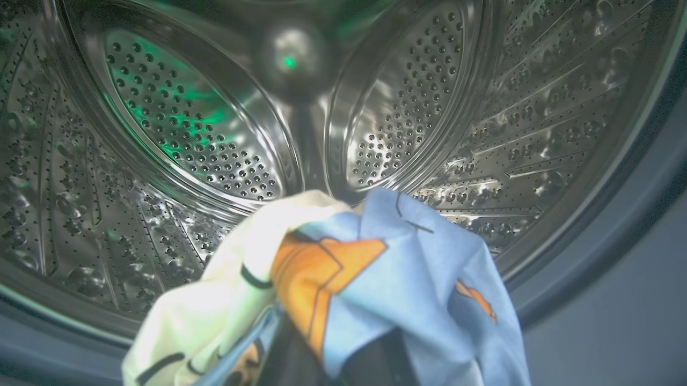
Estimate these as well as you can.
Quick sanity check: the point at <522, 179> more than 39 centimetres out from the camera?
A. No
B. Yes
A
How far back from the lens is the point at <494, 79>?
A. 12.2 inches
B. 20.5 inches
A
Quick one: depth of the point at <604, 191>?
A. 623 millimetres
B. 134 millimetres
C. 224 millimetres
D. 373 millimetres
B
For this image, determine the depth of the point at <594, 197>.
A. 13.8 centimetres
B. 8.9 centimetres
A
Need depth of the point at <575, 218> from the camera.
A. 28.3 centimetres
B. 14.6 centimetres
B
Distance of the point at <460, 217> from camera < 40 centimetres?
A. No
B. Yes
B
